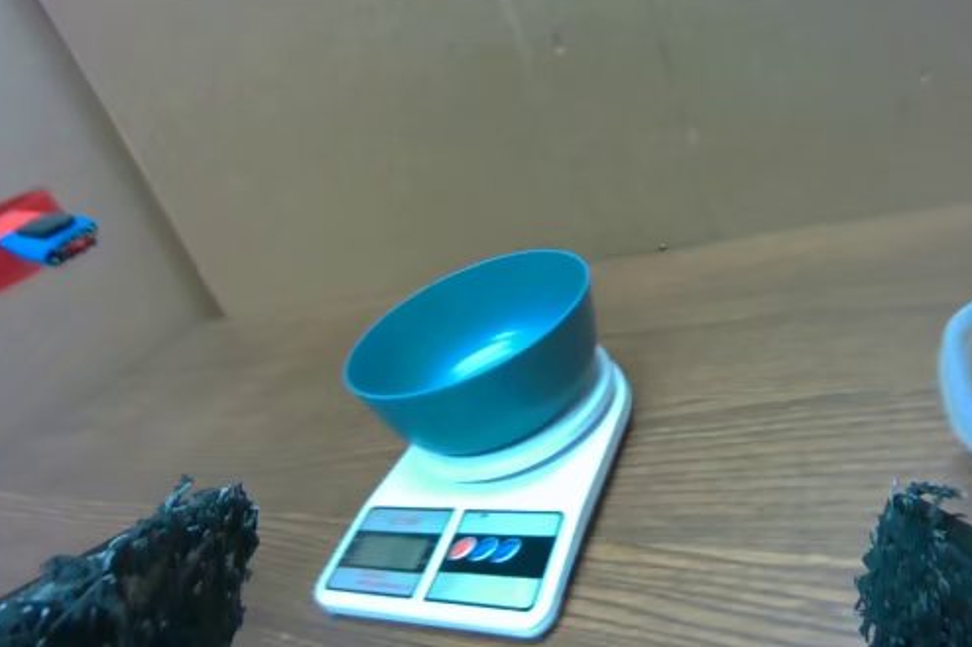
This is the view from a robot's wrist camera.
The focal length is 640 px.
### How much is the width of the blue bowl in cm? Return JSON.
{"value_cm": 13.8}

### Report the depth value at the white scale. Report lengths in cm. Return JSON.
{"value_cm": 34.9}

### What distance is the blue bowl from the camera at in cm? Return JSON.
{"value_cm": 34.6}

